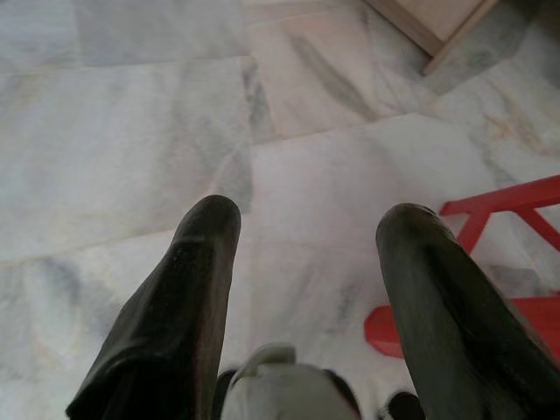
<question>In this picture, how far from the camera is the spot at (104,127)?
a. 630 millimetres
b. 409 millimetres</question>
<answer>a</answer>
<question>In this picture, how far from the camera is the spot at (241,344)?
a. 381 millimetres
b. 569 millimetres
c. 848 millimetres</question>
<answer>b</answer>
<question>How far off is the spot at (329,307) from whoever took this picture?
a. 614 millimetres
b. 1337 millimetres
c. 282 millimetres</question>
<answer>a</answer>
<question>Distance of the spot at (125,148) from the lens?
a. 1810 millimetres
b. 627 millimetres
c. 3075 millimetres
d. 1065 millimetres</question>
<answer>b</answer>
